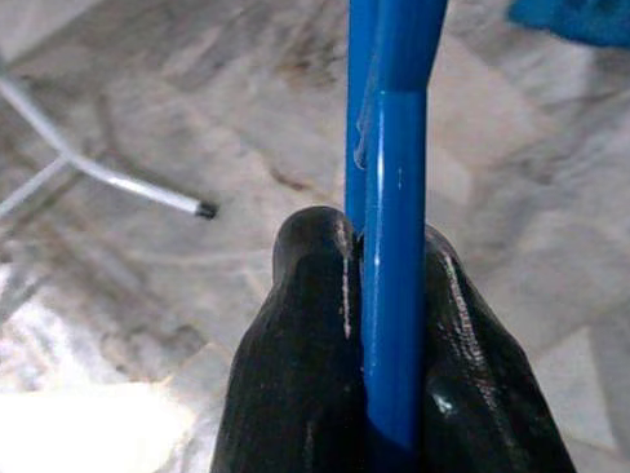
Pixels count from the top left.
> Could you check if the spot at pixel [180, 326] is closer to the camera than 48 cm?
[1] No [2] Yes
1
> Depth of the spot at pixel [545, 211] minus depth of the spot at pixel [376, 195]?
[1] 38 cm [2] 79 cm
2
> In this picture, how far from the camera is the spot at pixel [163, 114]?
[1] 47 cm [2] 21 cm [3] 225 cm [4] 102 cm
4
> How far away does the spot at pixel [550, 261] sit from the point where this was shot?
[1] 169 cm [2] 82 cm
2
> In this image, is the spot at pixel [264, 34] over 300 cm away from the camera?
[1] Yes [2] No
2
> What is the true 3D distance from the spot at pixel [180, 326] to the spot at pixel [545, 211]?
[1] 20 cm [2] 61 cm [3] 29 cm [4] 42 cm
2
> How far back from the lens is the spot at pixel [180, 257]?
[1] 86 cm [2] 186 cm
1
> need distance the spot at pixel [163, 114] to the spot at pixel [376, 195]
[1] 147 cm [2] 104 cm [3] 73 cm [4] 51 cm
2
